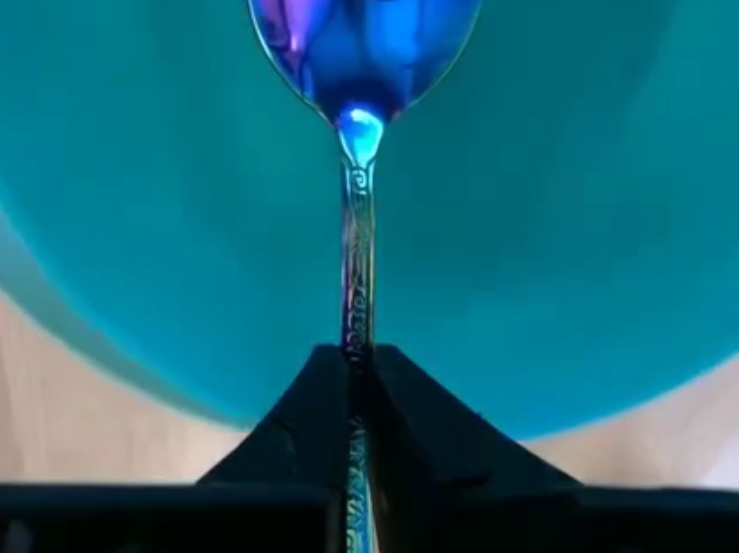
spoon (x, y): 362,52
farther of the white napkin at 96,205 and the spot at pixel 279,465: Not in view.
the spot at pixel 556,72/the spot at pixel 403,544 farther from lens: The spot at pixel 556,72.
